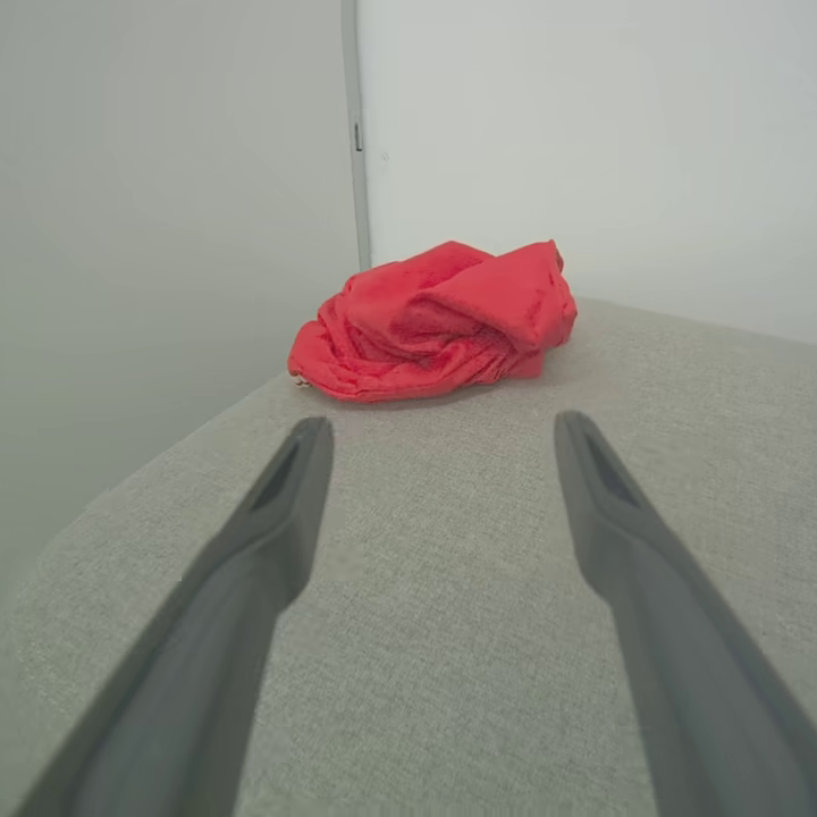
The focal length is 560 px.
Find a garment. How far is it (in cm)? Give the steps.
Pixel: (438, 320)
Endpoints: (293, 347), (571, 294)
Size in the image = √((571 − 293)² + (347 − 294)²) = 283 px
Actual size ≈ 19.6 cm
Depth = focal length × actual size / size in the image = 560 × 19.6 / 283 = 38.8 cm
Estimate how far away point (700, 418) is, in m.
0.353
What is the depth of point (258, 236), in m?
0.704
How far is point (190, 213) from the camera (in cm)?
61.6
